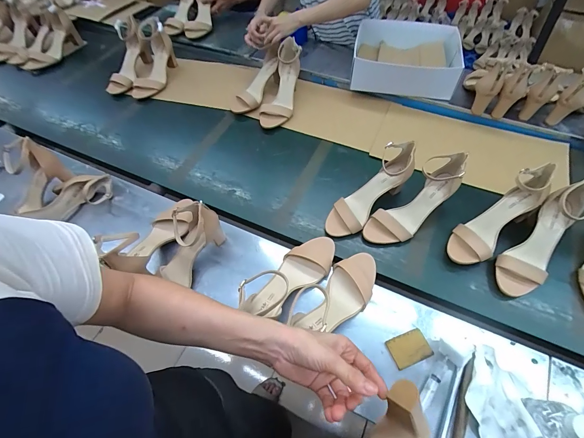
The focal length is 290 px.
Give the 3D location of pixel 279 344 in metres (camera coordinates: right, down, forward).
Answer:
(-0.014, 0.144, 0.333)

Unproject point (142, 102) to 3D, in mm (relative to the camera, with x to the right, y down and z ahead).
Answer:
(-556, -433, 1097)

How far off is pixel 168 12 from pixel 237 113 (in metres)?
0.851

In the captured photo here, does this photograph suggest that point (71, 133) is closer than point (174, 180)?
No

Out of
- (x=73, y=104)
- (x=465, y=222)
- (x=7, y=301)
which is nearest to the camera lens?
(x=7, y=301)

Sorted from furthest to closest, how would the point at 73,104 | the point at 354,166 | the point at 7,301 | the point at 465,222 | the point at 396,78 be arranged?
the point at 73,104, the point at 396,78, the point at 354,166, the point at 465,222, the point at 7,301

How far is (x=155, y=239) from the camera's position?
66.5 cm

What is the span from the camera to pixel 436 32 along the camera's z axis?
104.6 centimetres

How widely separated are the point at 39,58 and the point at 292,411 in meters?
1.822

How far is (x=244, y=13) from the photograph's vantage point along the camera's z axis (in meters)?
1.400

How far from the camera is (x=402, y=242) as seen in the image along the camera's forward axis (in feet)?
2.301

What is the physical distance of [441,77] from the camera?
882mm

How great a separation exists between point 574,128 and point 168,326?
1.186 meters

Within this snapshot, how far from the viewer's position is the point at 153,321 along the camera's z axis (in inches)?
13.82

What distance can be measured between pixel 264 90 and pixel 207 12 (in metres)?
0.620

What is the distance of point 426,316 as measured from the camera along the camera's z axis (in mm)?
554

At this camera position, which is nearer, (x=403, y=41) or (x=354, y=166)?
(x=354, y=166)

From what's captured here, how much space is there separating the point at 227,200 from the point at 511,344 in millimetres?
715

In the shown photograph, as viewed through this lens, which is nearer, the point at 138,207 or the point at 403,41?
the point at 138,207

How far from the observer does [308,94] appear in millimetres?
1035

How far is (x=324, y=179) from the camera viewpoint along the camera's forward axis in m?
0.821

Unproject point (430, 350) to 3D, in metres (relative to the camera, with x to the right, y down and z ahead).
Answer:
(0.258, 0.244, 0.525)

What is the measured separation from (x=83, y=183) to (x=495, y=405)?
100.3cm
